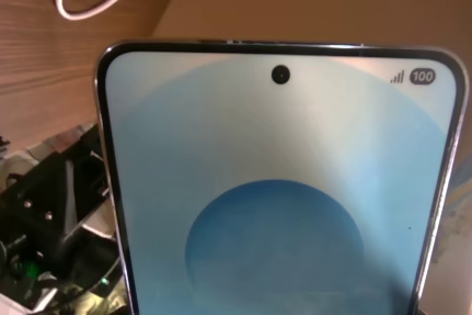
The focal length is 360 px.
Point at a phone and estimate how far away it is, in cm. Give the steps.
Position in the image: (279, 143)
Opposite edges: (117, 218), (437, 218)
Size in the image = 437 − 117 = 320 px
True size ≈ 7.0 cm
Depth = focal length × true size / size in the image = 360 × 7.0 / 320 = 7.9 cm
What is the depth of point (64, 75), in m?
0.602
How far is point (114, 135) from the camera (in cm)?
7.2
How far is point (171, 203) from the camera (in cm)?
7.7
